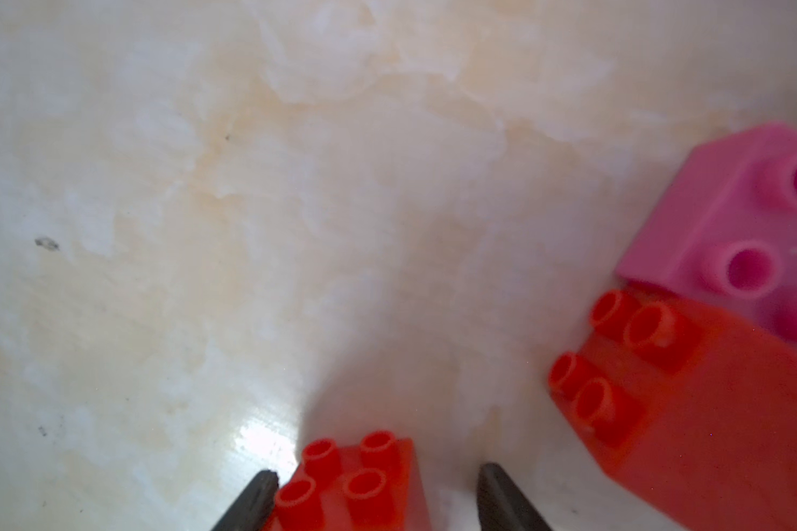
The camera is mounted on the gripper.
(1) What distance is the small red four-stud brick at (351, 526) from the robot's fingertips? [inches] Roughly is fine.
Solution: 1
